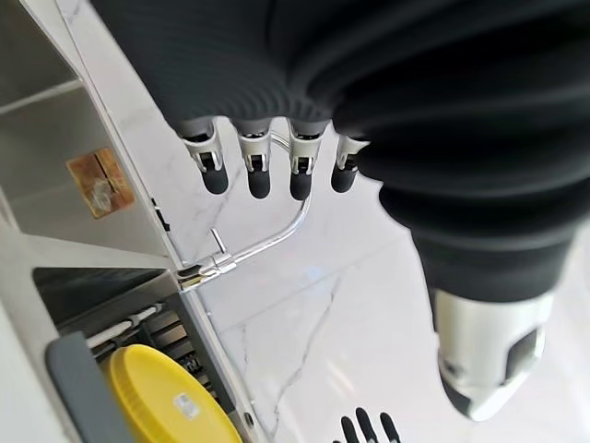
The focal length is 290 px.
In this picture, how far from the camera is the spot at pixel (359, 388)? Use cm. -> 68.8 cm
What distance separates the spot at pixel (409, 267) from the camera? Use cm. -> 72.5 cm
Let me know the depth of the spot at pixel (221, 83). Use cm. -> 7.0 cm
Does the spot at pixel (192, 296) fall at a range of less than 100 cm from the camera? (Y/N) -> Y
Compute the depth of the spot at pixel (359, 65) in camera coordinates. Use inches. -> 2.2 in
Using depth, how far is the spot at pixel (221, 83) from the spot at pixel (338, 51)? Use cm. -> 3.1 cm
